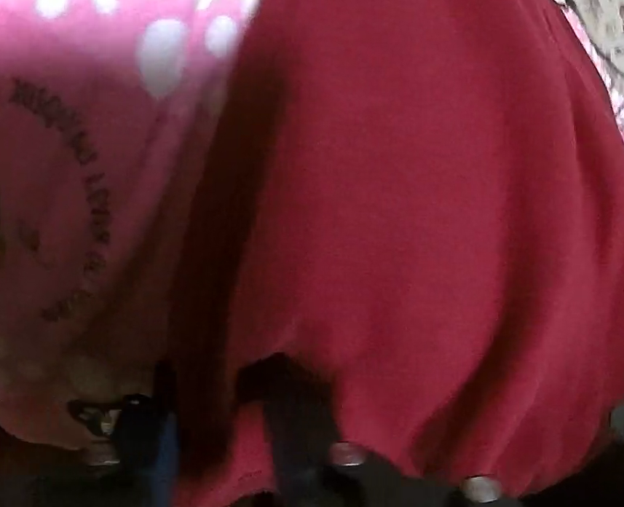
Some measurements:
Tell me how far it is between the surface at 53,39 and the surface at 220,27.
The surface at 53,39 and the surface at 220,27 are 3.2 centimeters apart.

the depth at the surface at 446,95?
The estimated depth of the surface at 446,95 from the camera is 10.5 centimeters.

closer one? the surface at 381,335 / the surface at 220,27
Weighing the surface at 381,335 against the surface at 220,27 for camera distance, the nearer is the surface at 220,27.

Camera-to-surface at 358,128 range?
Seen from the camera, the surface at 358,128 lies at a depth of 9.1 centimeters.

